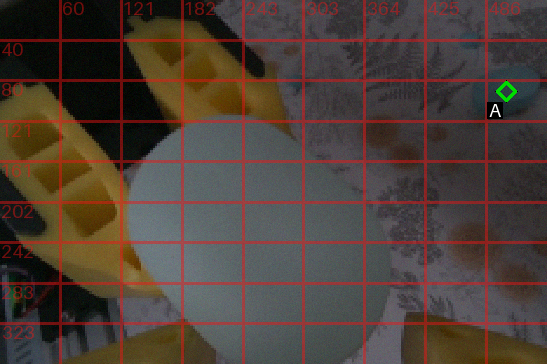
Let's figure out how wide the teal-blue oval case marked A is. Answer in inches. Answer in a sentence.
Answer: The real width of the teal-blue oval case marked A is roughly 1.7 in.
